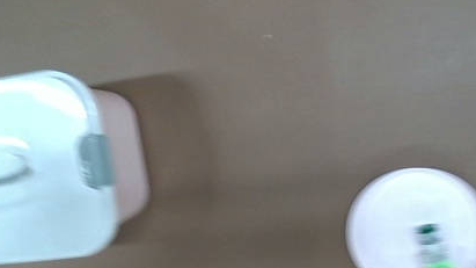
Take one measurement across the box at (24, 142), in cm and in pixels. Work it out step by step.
Physical size: about 24.3 cm
Endpoints: (19, 74), (34, 262)
Size in pixels = sqrt((34 - 19)^2 + (262 - 74)^2) = 189 px
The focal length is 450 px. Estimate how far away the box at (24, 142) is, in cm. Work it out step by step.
Depth = focal length * physical size / size in pixels = 450 * 24.3 / 189 = 57.9 cm
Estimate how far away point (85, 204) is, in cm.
55.8
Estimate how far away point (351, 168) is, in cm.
63.6
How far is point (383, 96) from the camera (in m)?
0.613
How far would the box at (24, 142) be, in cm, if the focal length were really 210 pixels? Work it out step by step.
Depth = focal length * physical size / size in pixels = 210 * 24.3 / 189 = 27.0 cm
